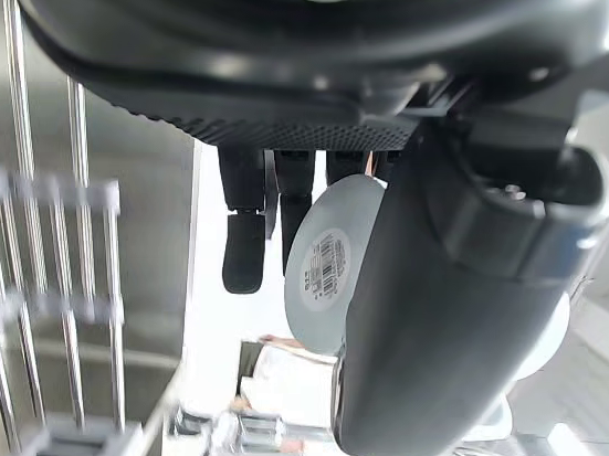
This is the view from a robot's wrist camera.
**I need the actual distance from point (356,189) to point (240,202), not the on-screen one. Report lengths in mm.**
Roughly 54 mm

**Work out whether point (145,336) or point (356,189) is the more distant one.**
Point (145,336)

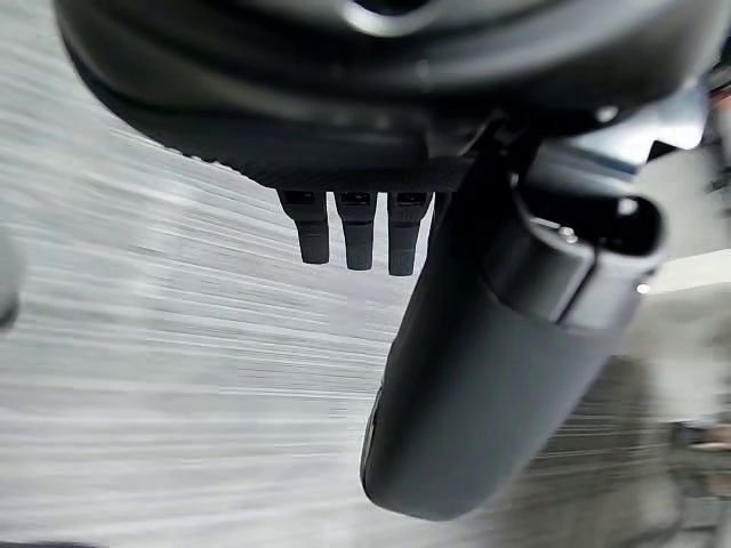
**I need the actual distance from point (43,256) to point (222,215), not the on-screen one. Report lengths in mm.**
Roughly 252 mm

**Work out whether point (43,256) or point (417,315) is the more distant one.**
Point (43,256)

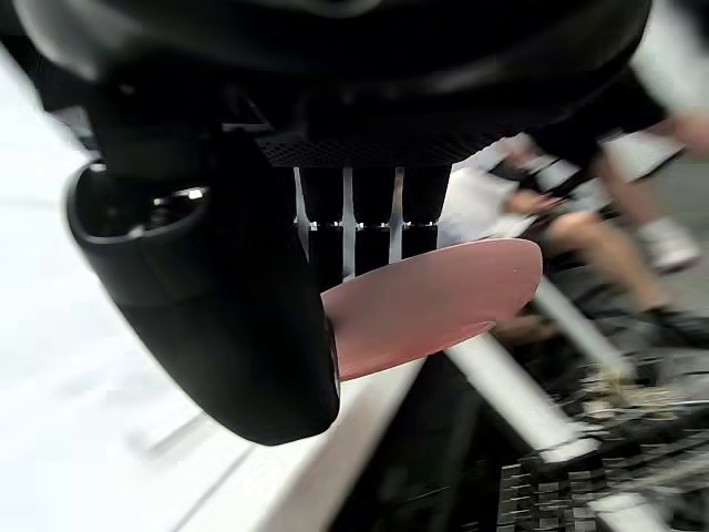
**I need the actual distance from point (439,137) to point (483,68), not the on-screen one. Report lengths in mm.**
Roughly 16 mm

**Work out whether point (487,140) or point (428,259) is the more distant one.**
Point (428,259)

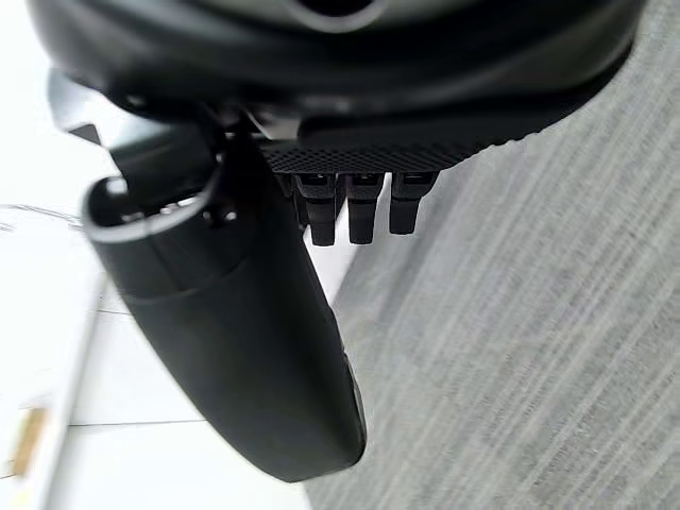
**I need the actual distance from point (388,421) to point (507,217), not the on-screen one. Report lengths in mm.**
Roughly 609 mm

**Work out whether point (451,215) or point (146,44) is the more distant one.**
Point (451,215)

